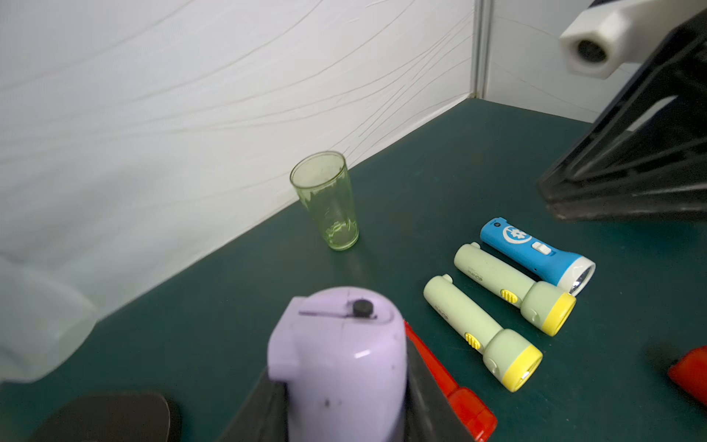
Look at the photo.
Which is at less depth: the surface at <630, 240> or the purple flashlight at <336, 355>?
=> The purple flashlight at <336, 355>.
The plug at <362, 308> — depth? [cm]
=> 7.7 centimeters.
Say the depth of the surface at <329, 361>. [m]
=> 0.065 meters or so.
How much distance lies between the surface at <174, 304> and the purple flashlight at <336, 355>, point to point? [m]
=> It's about 0.486 meters.
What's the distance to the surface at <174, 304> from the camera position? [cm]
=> Its depth is about 43.0 centimeters.
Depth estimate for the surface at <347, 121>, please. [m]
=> Looks like 0.548 meters.
